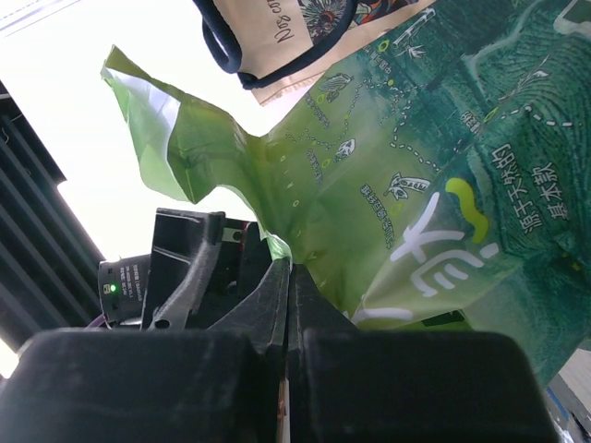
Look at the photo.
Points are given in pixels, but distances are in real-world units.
(1) Please give distance of the spot at pixel (45, 60) from the spot at pixel (272, 302).
Solution: Approximately 111.5 cm.
(2) I want the one farther from the camera, the spot at pixel (45, 60) or the spot at pixel (545, 319).
Solution: The spot at pixel (45, 60).
(3) How far is the spot at pixel (155, 262) from where the picture was taken?
Solution: Approximately 21.3 cm.
(4) Q: distance between the spot at pixel (155, 262) and the spot at pixel (430, 125)?
Solution: Approximately 16.6 cm.
(5) does the spot at pixel (430, 125) sit further than 24 cm away from the lens
Yes or no?
Solution: No.
(6) Let me know the depth of the spot at pixel (515, 276).
Solution: Approximately 12.0 cm.
(7) Tell me the distance between the spot at pixel (545, 319) and the spot at pixel (515, 276).
Solution: Approximately 2.0 cm.
(8) the depth at the spot at pixel (272, 302)?
Solution: Approximately 9.3 cm.
